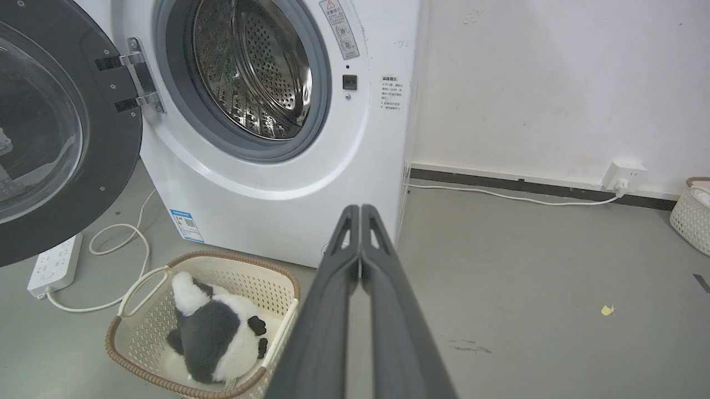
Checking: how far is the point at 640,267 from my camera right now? 693 millimetres.
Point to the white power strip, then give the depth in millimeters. 56,266, 702 millimetres
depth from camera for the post I'd need a view that shows the post, and this one doesn't.
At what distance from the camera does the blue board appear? I don't see any blue board in this image.
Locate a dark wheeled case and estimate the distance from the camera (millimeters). I don't see any dark wheeled case in this image.
